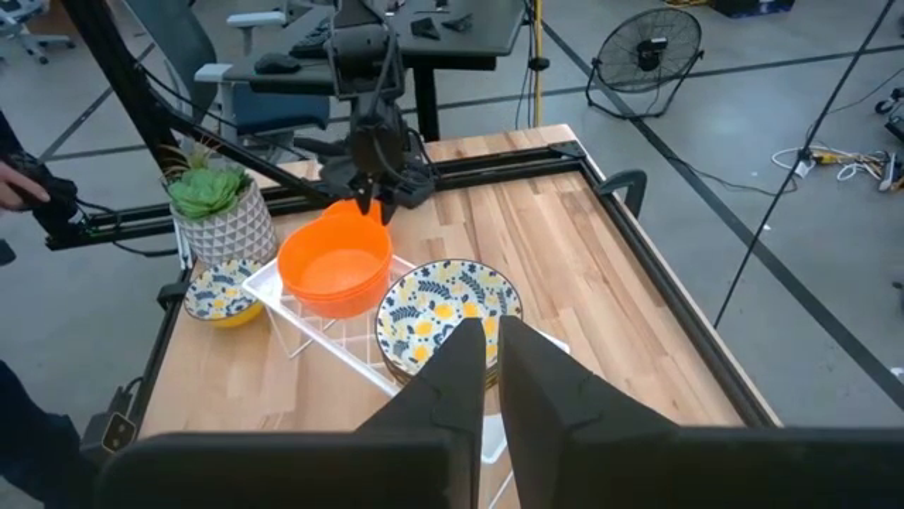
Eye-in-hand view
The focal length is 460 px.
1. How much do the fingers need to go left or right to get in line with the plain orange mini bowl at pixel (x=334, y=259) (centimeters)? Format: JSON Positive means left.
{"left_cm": 14.1}
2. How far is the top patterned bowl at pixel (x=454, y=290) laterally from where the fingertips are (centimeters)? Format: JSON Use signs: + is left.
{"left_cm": 0.5}
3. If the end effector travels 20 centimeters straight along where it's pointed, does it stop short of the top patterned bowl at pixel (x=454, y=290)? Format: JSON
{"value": true}
